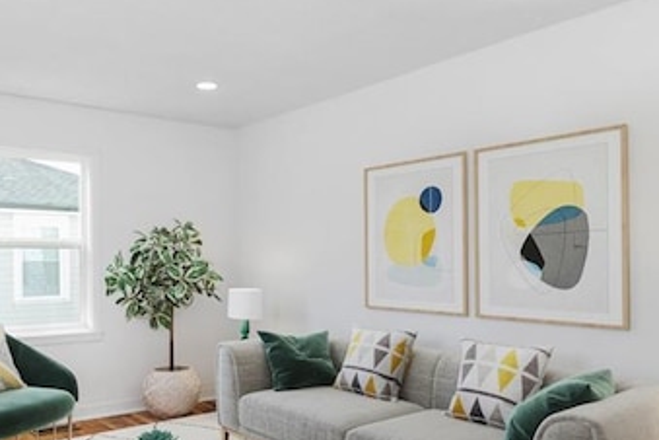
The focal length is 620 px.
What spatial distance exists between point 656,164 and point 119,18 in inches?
104

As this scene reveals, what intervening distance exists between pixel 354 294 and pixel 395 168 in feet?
3.06

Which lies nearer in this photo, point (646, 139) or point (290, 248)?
point (646, 139)

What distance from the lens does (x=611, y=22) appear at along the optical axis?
3323mm

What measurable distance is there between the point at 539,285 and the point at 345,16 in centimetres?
173

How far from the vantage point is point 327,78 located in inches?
168

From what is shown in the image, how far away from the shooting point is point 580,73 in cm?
342

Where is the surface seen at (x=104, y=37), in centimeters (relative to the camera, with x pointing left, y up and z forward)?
(124, 99, 333)

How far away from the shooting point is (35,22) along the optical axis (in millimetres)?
3069

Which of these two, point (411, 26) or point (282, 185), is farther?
point (282, 185)

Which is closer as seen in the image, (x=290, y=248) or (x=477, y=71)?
(x=477, y=71)

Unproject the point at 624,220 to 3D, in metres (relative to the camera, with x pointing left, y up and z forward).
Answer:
(-1.37, -0.02, 3.19)

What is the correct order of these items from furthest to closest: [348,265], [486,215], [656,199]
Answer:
[348,265], [486,215], [656,199]

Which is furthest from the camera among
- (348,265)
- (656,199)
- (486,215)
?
(348,265)

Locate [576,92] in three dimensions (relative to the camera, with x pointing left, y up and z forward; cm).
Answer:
(-122, 63, 343)

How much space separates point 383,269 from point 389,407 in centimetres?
112

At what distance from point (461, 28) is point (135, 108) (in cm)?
257

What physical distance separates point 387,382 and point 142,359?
232cm

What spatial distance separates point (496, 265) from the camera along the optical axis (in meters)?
3.66

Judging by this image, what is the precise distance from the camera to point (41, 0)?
2.83m

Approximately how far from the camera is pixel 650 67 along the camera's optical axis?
319cm

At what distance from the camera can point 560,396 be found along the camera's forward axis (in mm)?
2559

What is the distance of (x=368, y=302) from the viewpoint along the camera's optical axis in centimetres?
434
